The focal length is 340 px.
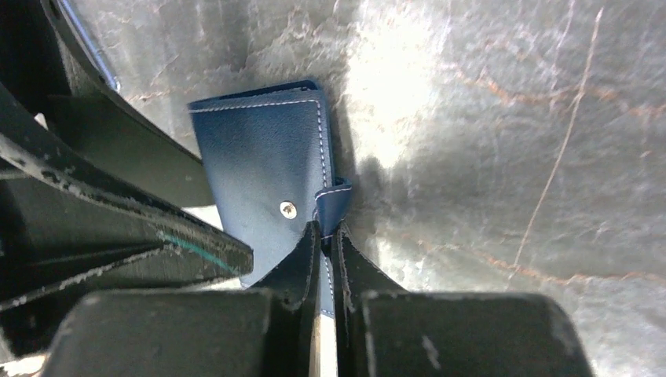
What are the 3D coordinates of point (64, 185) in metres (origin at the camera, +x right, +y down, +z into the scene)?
(-0.074, -0.001, 0.093)

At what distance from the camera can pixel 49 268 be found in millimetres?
108

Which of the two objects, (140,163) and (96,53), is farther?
(96,53)

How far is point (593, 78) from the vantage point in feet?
0.304

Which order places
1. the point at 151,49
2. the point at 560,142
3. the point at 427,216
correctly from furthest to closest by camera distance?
the point at 151,49 > the point at 427,216 > the point at 560,142

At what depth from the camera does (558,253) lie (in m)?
0.114

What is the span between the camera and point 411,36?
0.114m

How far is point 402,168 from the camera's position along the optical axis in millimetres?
134

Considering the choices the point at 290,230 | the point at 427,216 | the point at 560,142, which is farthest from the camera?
the point at 290,230

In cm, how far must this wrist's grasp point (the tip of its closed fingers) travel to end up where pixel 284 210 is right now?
2.3

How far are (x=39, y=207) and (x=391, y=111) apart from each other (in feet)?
0.388

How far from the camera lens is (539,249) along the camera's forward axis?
0.384 ft

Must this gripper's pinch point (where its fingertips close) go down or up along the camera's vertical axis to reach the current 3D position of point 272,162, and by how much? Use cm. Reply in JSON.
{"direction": "up", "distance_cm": 2.9}

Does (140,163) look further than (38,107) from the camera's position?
Yes

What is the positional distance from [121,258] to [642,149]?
6.44 inches

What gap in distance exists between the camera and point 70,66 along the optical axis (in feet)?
0.443

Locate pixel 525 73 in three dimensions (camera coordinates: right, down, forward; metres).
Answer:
(0.058, -0.035, 0.100)

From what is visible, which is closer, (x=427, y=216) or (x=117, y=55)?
(x=427, y=216)

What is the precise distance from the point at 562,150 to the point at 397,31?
0.213ft

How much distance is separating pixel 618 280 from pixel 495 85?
0.242ft

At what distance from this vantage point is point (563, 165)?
0.341 feet

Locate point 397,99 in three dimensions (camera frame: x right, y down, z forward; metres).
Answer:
(0.024, -0.033, 0.124)

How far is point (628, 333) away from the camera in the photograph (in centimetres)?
11.2

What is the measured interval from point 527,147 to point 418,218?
0.048 meters

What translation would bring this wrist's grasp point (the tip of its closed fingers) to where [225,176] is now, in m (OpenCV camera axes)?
(-0.051, -0.024, 0.018)

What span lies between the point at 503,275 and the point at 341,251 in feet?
0.221

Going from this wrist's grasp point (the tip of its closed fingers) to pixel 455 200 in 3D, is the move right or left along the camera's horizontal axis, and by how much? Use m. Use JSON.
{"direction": "right", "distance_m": 0.048}
